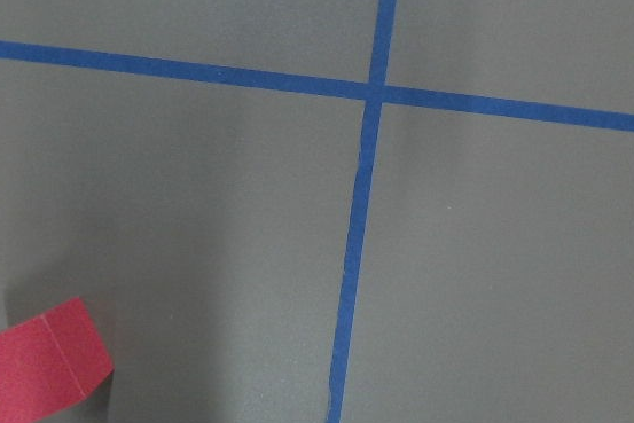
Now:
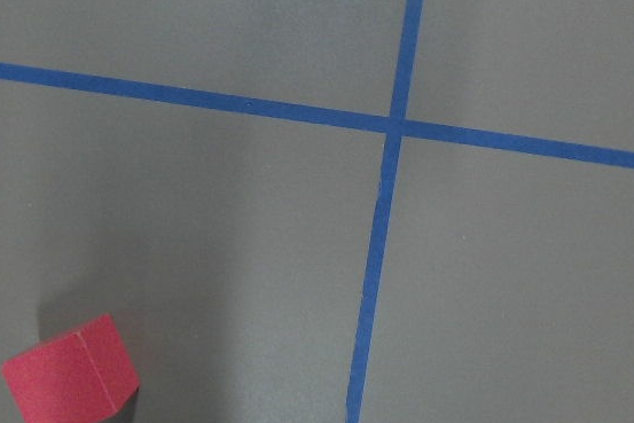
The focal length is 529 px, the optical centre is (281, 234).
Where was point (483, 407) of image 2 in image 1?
[471, 384]
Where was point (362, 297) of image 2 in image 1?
[344, 273]
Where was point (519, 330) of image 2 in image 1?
[508, 304]
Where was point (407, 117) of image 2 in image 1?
[387, 82]
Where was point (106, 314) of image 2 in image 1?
[76, 297]
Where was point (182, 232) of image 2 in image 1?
[154, 209]
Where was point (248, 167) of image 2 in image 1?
[221, 140]
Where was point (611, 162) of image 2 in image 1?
[602, 126]
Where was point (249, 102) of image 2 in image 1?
[220, 70]
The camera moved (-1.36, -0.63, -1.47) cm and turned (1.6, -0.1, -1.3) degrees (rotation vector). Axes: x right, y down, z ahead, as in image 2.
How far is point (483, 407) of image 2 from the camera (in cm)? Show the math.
In image 1: (471, 384)
Lens distortion: small
Corrected for the turn = (471, 384) rotated by (-1.6, 0.1, 1.3) degrees = (470, 405)
Shift in x = 470 − 483 = -13 px
Pixels from centre = 470 − 281 = 189 px
Depth = (focal length × move right − pixels from centre × move ahead) ÷ shift = (529 × (-1.36) − 189 × (-1.47)) ÷ (-13) = (-719.44 − (-277.83)) ÷ (-13) = -441.61 ÷ (-13) = 34.0 cm
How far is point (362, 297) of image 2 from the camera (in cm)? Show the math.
In image 1: (344, 273)
Lens distortion: small
Corrected for the turn = (344, 273) rotated by (-1.6, 0.1, 1.3) degrees = (344, 289)
Shift in x = 344 − 362 = -18 px
Pixels from centre = 344 − 281 = 63 px
Depth = (focal length × move right − pixels from centre × move ahead) ÷ shift = (529 × (-1.36) − 63 × (-1.47)) ÷ (-18) = (-719.44 − (-92.61)) ÷ (-18) = -626.83 ÷ (-18) = 34.8 cm
